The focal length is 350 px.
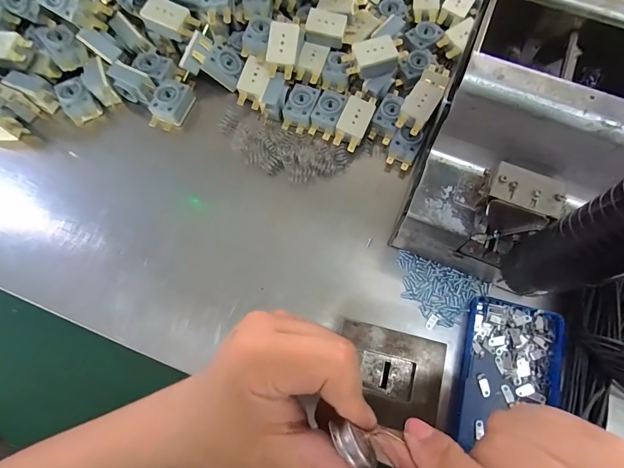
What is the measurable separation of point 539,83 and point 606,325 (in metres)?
0.179

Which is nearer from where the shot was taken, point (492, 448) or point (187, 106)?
point (492, 448)

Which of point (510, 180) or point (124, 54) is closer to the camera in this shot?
point (510, 180)

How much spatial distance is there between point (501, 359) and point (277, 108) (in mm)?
294

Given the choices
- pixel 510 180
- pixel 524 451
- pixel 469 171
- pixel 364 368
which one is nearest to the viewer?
pixel 524 451

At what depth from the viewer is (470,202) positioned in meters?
0.229

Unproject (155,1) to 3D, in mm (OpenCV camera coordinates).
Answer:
(-145, -220, 351)

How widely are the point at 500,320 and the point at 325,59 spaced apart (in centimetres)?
29.0

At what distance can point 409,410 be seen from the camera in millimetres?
242

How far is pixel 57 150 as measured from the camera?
36.6 cm

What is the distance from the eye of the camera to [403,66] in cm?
34.7

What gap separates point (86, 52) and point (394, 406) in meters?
0.418

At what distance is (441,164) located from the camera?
0.792 ft

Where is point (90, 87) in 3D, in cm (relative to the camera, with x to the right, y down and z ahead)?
(-20.8, -14.1, 36.1)

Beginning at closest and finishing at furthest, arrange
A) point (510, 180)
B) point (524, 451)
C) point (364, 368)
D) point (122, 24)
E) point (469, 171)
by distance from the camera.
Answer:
point (524, 451) < point (510, 180) < point (469, 171) < point (364, 368) < point (122, 24)

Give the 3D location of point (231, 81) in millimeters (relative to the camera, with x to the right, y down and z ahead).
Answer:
(-76, -149, 356)

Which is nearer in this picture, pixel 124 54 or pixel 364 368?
pixel 364 368

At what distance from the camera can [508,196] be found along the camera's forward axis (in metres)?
0.205

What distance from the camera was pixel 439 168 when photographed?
24.0 centimetres

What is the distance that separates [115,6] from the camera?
367mm

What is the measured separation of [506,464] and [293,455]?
8.8 cm

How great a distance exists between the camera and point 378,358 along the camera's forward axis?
0.855ft

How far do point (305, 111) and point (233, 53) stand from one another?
3.62 inches
